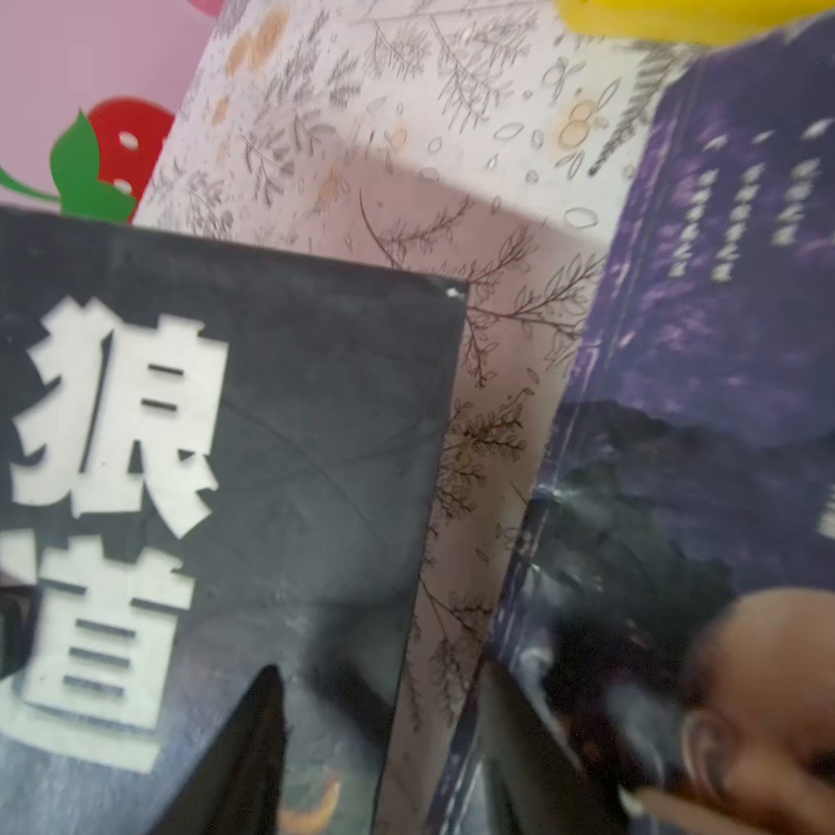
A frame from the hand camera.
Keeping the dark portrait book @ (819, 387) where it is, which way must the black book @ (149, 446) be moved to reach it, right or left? right
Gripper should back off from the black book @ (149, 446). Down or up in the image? down
